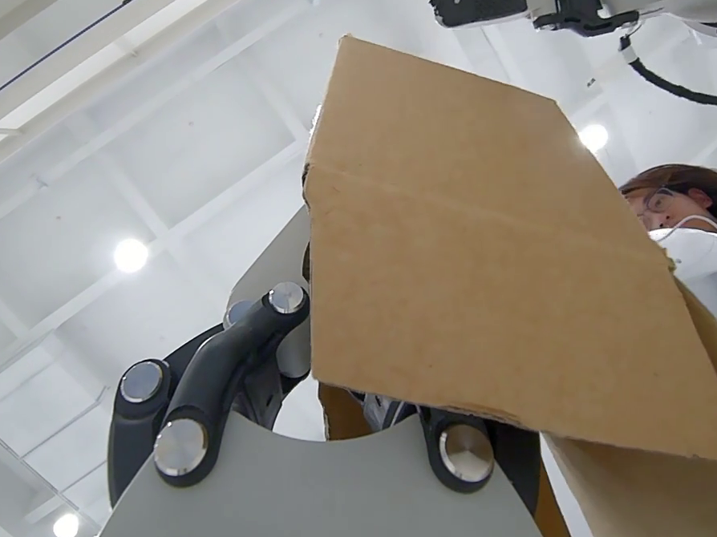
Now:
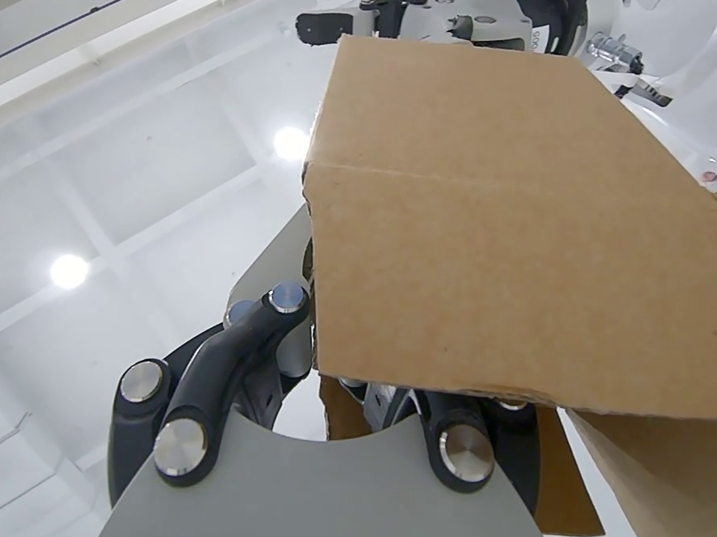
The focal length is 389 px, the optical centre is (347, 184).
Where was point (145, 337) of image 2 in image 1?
[205, 310]
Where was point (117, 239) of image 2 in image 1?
[171, 222]
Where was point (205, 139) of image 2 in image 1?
[245, 119]
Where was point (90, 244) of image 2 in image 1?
[147, 228]
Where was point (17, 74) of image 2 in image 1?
[62, 72]
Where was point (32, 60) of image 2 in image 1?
[74, 57]
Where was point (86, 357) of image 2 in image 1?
[154, 332]
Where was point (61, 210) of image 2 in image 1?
[118, 198]
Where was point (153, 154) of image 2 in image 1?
[197, 138]
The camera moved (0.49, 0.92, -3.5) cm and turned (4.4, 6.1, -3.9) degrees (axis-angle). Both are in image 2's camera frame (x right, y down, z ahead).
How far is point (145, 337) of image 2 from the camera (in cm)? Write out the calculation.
Match in image 1: (205, 310)
Lens distortion: small
Corrected for the turn = (205, 310) rotated by (-4.4, -6.1, 3.9) degrees = (141, 339)
Parallax in x = 141 - 145 = -4 px, too small to triangulate
Depth by eye ≈ 391.3 cm
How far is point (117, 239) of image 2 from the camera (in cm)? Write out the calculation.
Match in image 1: (171, 222)
Lens distortion: small
Corrected for the turn = (171, 222) rotated by (-4.4, -6.1, 3.9) degrees = (113, 241)
Parallax in x = 113 - 117 = -4 px, too small to triangulate
Depth by eye ≈ 386.3 cm
